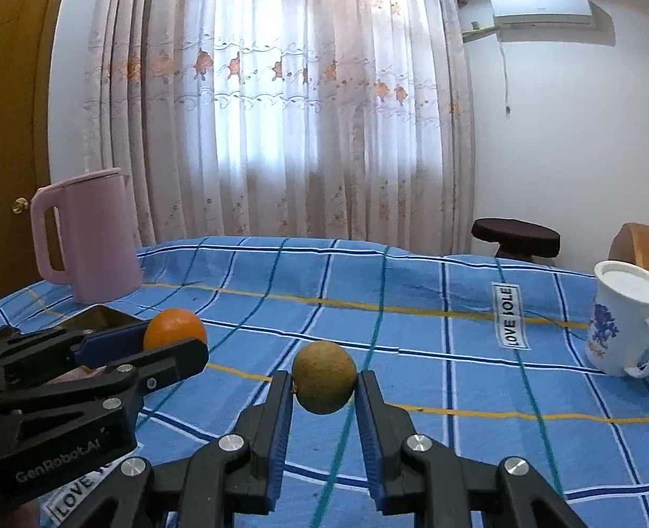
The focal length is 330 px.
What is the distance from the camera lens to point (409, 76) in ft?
5.639

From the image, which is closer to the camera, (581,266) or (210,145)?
(210,145)

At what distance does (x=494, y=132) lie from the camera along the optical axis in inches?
83.59

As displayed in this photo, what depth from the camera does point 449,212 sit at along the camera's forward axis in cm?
217.8

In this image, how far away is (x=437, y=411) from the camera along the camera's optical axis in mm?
220

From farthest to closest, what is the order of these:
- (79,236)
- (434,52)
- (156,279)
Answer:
1. (434,52)
2. (156,279)
3. (79,236)

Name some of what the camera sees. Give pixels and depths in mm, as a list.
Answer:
- small brownish-green fruit (324, 376): 108 mm

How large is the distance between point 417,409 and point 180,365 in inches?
7.02

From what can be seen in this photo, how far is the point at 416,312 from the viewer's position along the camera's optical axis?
371 mm

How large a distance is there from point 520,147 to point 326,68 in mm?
1591

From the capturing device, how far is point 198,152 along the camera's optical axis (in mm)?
1099

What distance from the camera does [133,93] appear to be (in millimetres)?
875

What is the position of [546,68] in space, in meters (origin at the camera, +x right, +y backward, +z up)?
(1.603, -1.644, 1.474)

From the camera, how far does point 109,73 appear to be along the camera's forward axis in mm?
793

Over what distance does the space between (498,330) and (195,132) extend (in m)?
1.156

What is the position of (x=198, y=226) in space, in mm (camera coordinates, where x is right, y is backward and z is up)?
(-476, -1170, 150)

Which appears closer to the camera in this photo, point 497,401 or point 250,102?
point 497,401

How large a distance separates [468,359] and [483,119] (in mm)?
2492
